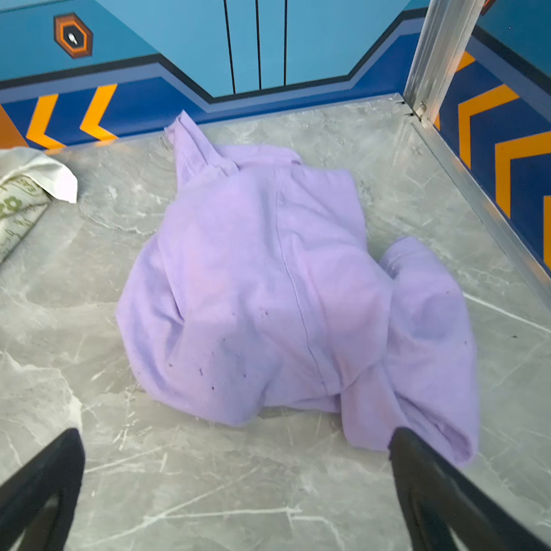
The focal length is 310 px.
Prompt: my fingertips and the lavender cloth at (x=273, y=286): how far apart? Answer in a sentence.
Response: That's about 12.1 centimetres.

